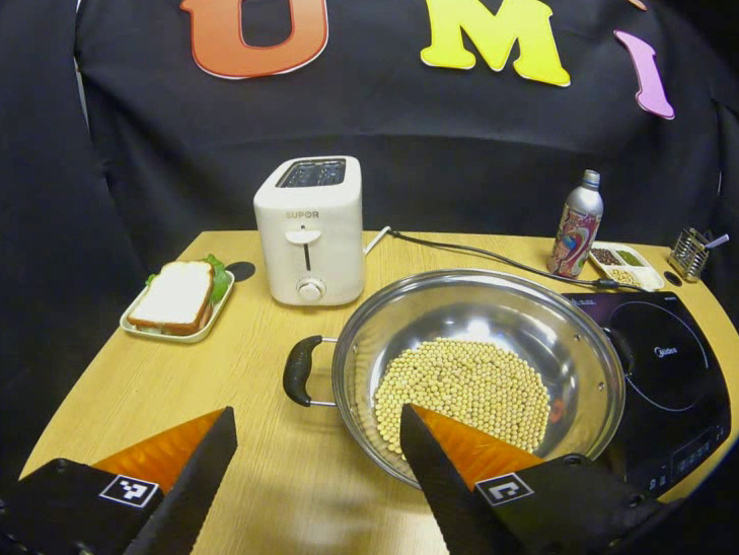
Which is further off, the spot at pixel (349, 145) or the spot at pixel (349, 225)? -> The spot at pixel (349, 145).
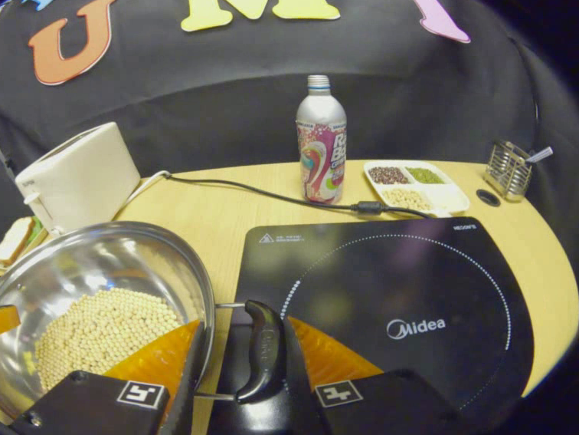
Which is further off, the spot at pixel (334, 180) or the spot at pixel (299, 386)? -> The spot at pixel (334, 180).
